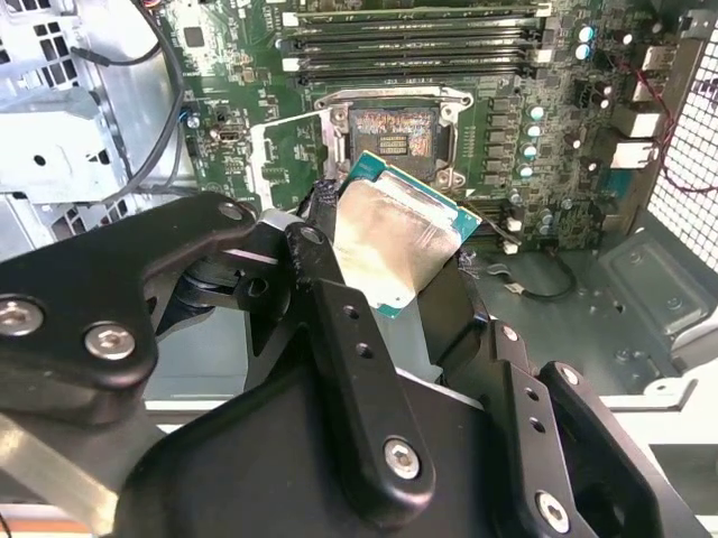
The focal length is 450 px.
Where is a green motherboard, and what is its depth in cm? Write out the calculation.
Position in the image: (491, 100)
Endpoints: (186, 124), (613, 124)
Size in pixels = 613 - 186 = 427 px
Real size ≈ 28.3 cm
Depth = focal length * real size / size in pixels = 450 * 28.3 / 427 = 29.8 cm
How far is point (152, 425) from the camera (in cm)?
6.3
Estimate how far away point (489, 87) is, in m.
0.281
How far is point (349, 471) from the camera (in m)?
0.060
